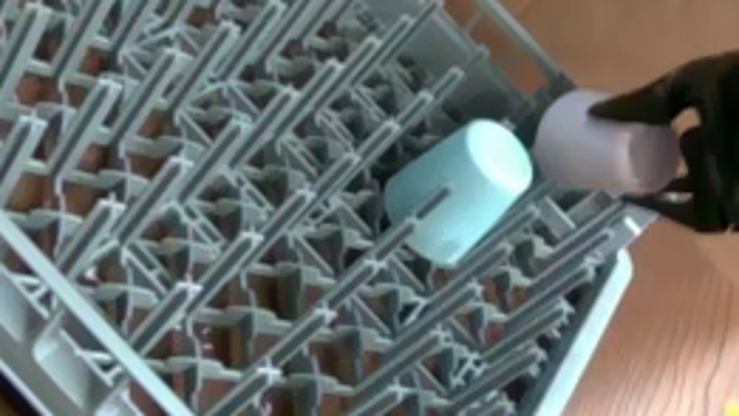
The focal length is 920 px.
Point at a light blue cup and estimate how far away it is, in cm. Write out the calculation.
Location: (477, 165)
Endpoints: (425, 154), (493, 222)
Apparent size = √((493 - 425)² + (222 - 154)²) = 96 px
True size ≈ 6.4 cm
Depth = focal length × true size / apparent size = 920 × 6.4 / 96 = 61.3 cm
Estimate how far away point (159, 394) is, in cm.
37.7
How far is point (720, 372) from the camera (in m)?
0.838
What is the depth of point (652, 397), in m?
0.753
